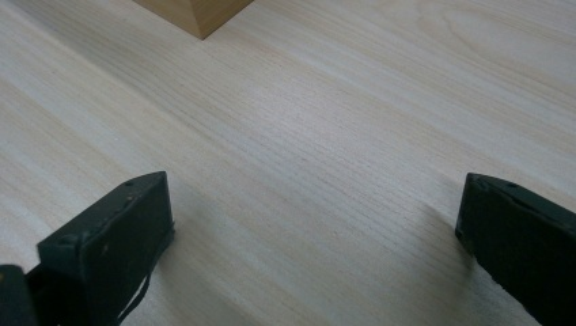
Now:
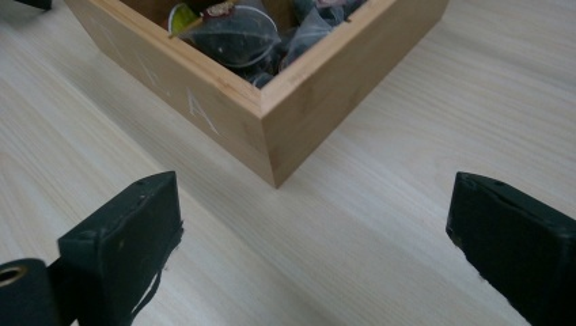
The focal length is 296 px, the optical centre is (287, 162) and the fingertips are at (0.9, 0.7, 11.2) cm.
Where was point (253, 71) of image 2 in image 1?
out of view
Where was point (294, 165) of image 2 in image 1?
[227, 15]
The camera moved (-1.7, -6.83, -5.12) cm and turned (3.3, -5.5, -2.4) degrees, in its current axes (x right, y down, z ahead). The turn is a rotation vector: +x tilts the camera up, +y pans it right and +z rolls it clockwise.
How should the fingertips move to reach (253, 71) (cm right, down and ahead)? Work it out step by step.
Same point in image 1: out of view, so can't triangulate
Estimated depth: about 18.3 cm
Right of the camera = (x - centre x) * depth / focal length = (253 - 287) * 18.3 / 296 = -2.1 cm
Down from the camera = (y - centre y) * depth / focal length = (71 - 162) * 18.3 / 296 = -5.6 cm
Offset = (right, down, depth) - fingertips = (-2.1, -5.6, 18.3) - (0.9, 0.7, 11.2) = (-3.0, -6.3, 7.1) cm
Between the fingers? no
